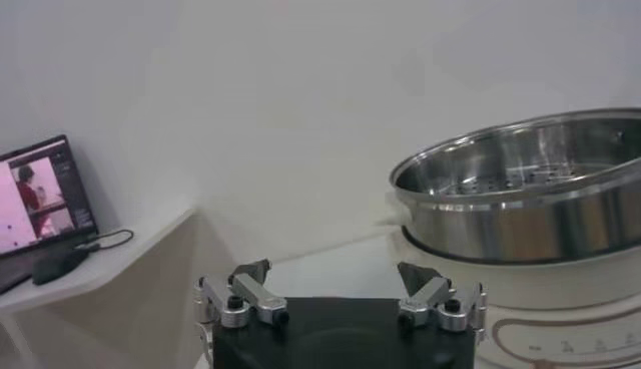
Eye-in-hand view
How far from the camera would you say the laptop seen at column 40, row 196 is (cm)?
81.5cm
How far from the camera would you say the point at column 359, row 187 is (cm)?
78.0cm
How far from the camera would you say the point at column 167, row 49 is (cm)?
74.5cm
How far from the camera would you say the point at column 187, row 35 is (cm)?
73.4cm
